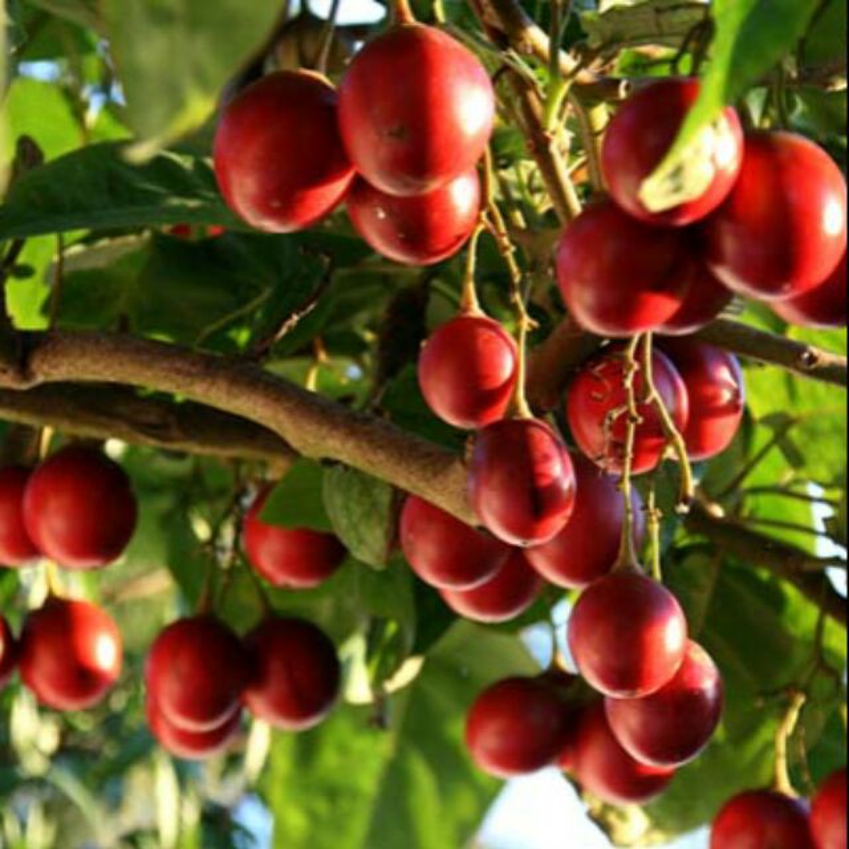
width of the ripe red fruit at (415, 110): 5 cm
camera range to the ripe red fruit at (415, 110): 91 cm
